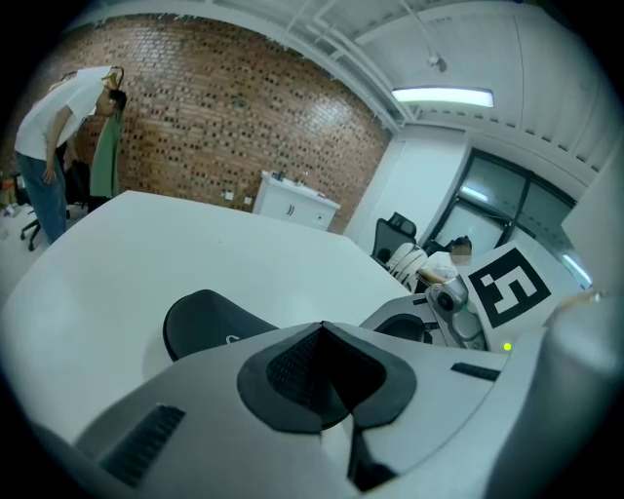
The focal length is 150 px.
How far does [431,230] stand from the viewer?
5.929 ft

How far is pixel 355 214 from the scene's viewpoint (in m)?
2.712

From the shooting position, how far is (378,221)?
135.6cm

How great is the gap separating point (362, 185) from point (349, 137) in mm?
861

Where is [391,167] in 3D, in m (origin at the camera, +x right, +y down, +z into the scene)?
(1.224, -1.416, 2.171)

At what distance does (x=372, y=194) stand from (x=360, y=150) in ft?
2.541

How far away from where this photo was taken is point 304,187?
6.579 feet

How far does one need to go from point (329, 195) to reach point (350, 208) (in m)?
0.559

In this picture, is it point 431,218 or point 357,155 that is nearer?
point 431,218

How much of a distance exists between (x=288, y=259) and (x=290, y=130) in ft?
6.362

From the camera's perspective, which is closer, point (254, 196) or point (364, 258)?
point (364, 258)

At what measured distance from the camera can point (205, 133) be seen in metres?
1.097

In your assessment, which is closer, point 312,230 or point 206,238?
point 206,238

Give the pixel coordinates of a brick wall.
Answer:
[196, 127]

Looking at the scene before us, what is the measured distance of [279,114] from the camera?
4.389 ft

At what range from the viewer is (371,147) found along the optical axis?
2123mm

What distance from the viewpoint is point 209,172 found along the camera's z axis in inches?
53.36

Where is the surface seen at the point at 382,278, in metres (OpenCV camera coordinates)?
(0.191, 0.084, 0.421)
